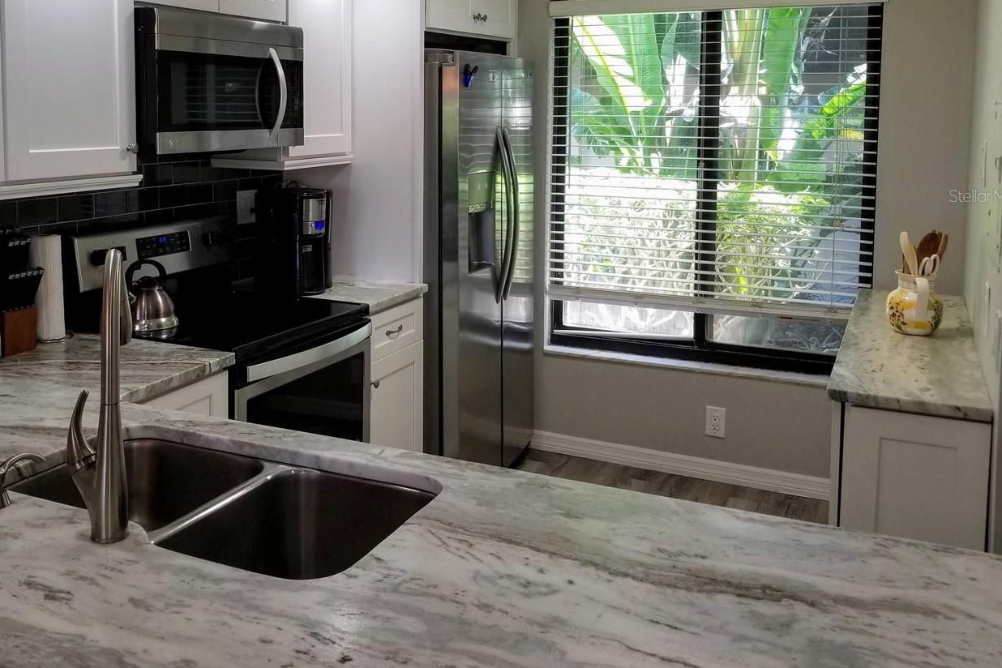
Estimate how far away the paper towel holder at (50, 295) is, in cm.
281.9
